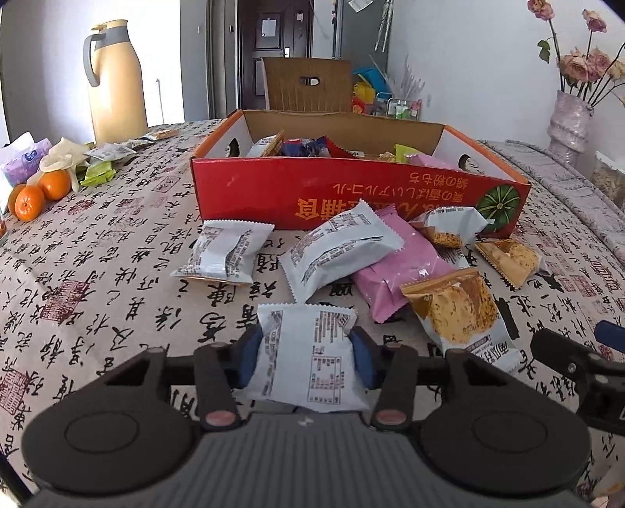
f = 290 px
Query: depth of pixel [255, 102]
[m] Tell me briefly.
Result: Depth: 4.11 metres.
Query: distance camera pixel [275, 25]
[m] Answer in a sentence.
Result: The camera is 3.36 metres from pixel [275, 25].
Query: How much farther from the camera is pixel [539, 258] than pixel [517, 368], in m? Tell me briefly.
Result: Estimated 0.07 metres.
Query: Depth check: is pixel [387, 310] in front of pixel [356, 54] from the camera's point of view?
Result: Yes.
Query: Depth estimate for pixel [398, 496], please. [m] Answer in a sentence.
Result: The camera is 0.04 metres from pixel [398, 496].
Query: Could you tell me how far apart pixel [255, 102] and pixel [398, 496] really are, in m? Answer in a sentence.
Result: They're about 4.89 metres apart.
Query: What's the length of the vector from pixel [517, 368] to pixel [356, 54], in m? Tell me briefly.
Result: Roughly 3.12 metres in a straight line.
